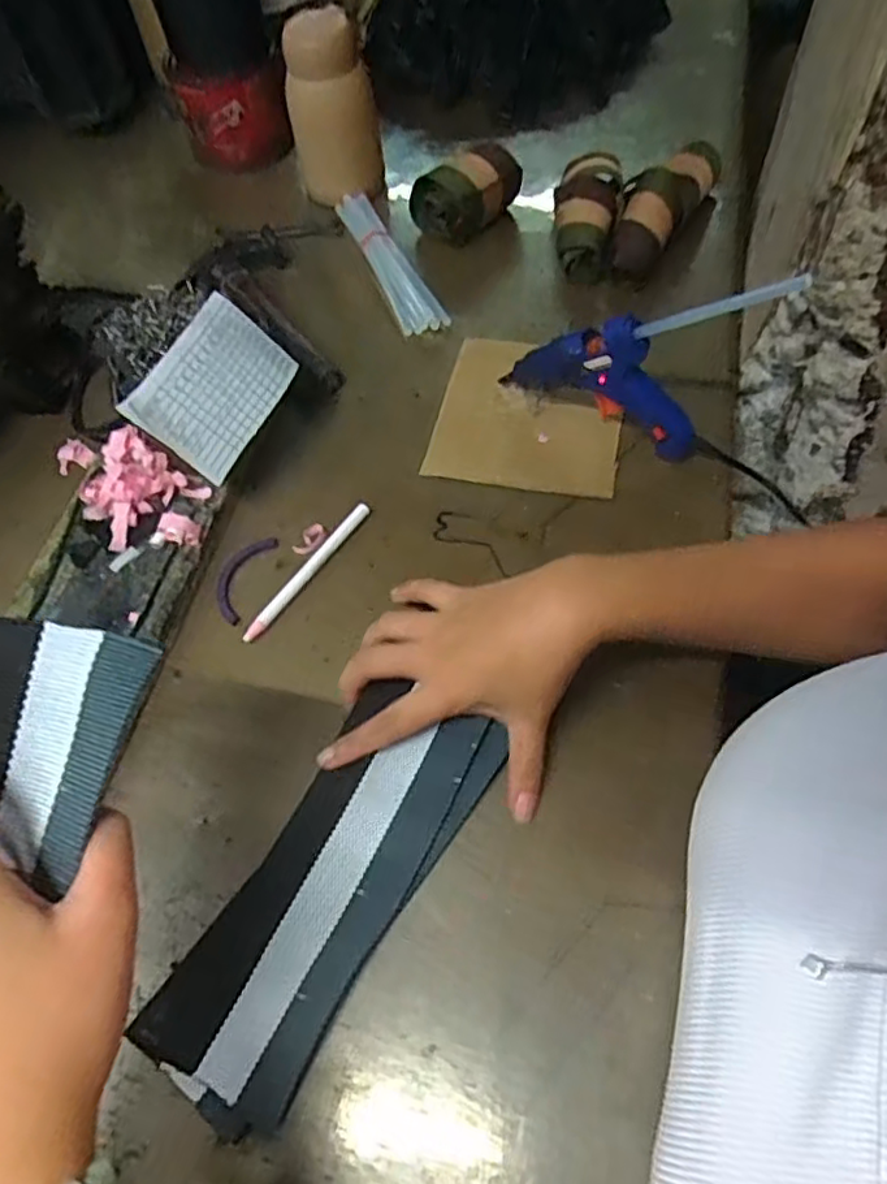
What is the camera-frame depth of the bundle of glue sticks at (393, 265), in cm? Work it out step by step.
Edges: (341, 200), (433, 332)
Physical size across the line of sight: about 13.9 cm
Apparent size = sqrt((433 - 341)^2 + (332 - 200)^2) = 161 px
Focal length: about 750 px
Distance from the camera = focal length * physical size / apparent size = 750 * 13.9 / 161 = 64.8 cm
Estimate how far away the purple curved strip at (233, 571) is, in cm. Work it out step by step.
Edges: (274, 537), (230, 625)
Physical size across the line of sight: about 6.6 cm
Apparent size = sqrt((274 - 230)^2 + (625 - 537)^2) = 98 px
Distance from the camera = focal length * physical size / apparent size = 750 * 6.6 / 98 = 50.5 cm
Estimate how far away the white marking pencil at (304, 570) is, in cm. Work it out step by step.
Edges: (367, 505), (244, 643)
Physical size across the line of sight: about 12.2 cm
Apparent size = sqrt((367 - 244)^2 + (643 - 505)^2) = 185 px
Distance from the camera = focal length * physical size / apparent size = 750 * 12.2 / 185 = 49.5 cm
